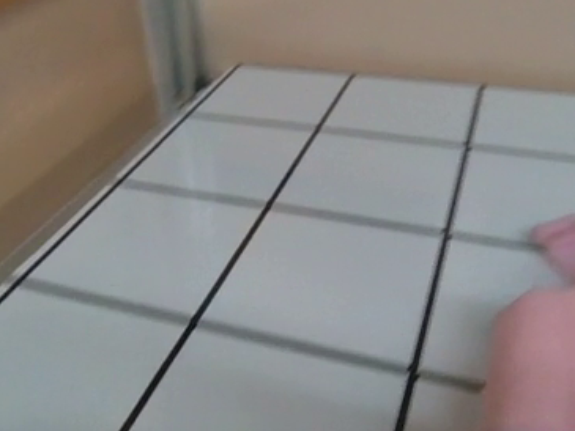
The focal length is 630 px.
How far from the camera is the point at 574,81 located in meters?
0.471

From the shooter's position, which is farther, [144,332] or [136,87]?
[136,87]

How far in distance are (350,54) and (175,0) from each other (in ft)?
0.498

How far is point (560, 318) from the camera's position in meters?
0.216

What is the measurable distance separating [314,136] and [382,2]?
0.134m

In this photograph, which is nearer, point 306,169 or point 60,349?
point 60,349

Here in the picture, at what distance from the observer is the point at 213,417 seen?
0.776ft

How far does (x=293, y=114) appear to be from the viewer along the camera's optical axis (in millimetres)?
459

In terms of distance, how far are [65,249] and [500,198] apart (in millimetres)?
243

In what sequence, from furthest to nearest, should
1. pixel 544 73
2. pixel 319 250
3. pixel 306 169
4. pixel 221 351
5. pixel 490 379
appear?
pixel 544 73 → pixel 306 169 → pixel 319 250 → pixel 221 351 → pixel 490 379

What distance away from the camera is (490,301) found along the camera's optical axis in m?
0.288

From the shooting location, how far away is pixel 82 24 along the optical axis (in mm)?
447

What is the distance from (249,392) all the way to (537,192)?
21.2 centimetres

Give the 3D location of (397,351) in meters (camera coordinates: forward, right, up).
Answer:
(0.263, 0.047, -0.058)

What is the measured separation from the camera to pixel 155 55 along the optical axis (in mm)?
537

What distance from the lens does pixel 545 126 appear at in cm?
42.9

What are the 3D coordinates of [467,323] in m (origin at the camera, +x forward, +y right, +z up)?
(0.275, 0.079, -0.048)

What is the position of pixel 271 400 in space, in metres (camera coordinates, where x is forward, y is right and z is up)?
(0.242, -0.006, -0.073)

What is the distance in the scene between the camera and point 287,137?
1.406ft

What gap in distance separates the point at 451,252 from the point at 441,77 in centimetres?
22.6

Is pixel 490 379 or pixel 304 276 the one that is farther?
pixel 304 276

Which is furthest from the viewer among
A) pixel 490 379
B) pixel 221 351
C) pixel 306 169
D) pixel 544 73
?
pixel 544 73

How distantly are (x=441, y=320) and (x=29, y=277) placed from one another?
20.4 centimetres
